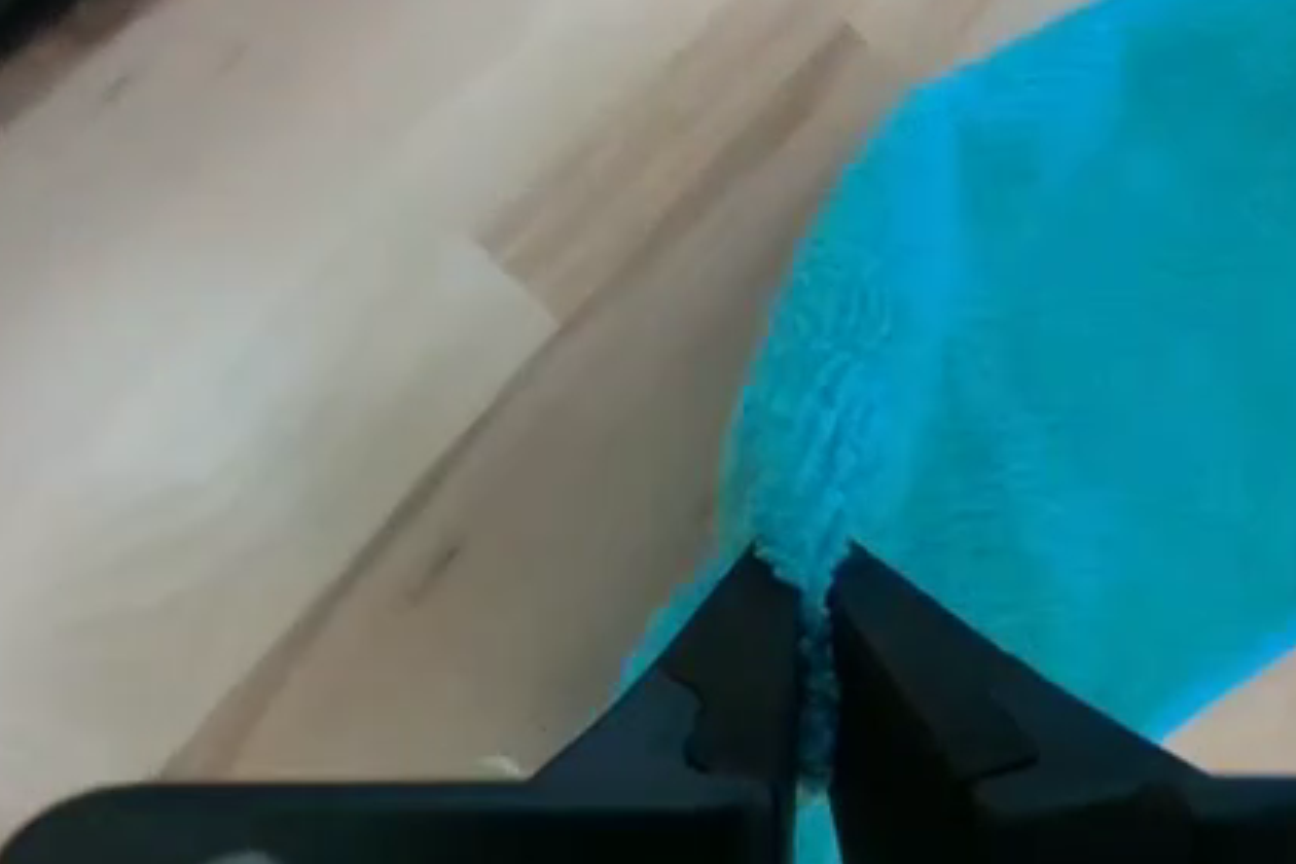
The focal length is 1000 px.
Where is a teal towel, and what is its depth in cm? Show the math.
Pixel: (1121, 396)
Endpoints: (985, 61), (1207, 702)
Span in the image = sqrt((1207 - 985)^2 + (702 - 61)^2) = 678 px
True span: about 15.7 cm
Depth = focal length * true span / span in the image = 1000 * 15.7 / 678 = 23.2 cm
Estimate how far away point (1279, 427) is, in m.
0.243
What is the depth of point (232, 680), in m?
0.169
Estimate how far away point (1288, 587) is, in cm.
24.4
